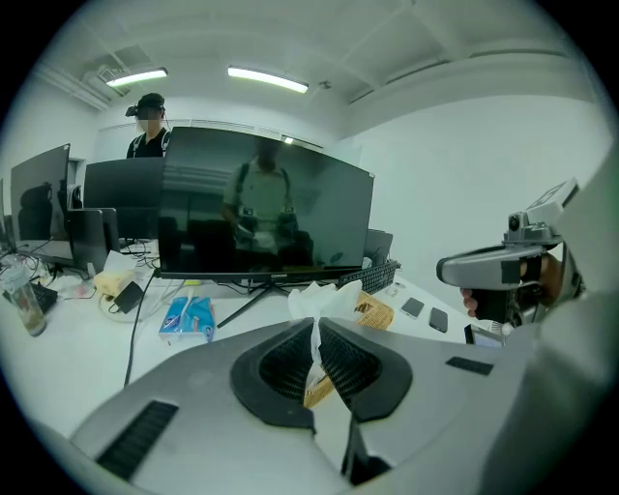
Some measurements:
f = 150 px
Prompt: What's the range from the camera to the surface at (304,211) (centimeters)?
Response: 38.5 centimeters

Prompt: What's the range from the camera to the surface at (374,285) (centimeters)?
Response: 56.6 centimeters

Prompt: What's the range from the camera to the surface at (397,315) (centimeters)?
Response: 45.1 centimeters

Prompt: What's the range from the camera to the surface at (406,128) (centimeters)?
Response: 130.2 centimeters

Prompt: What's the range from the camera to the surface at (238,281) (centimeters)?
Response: 45.8 centimeters

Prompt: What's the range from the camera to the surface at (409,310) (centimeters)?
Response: 46.6 centimeters

